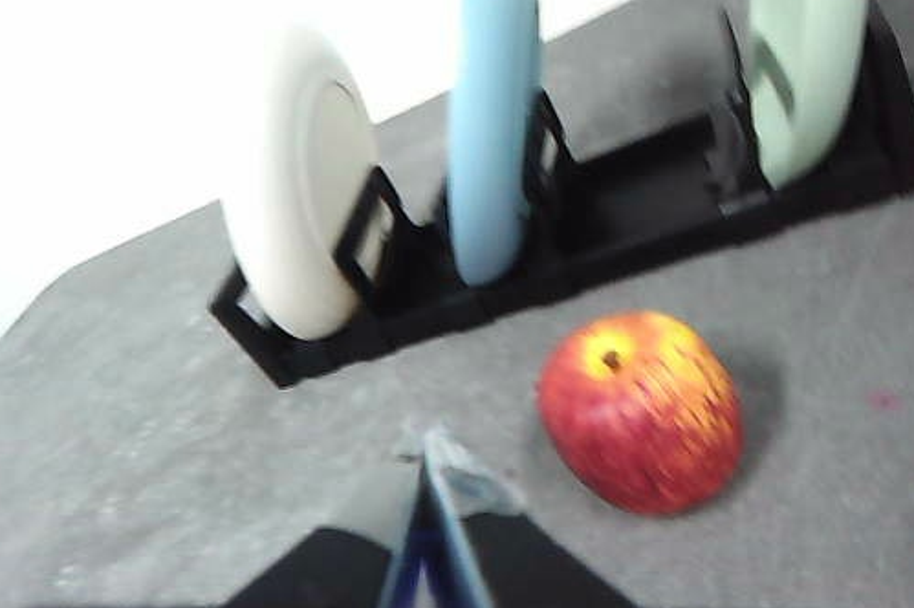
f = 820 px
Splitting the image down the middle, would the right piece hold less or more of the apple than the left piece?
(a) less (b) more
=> b
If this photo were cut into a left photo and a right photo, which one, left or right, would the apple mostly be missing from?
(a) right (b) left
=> b
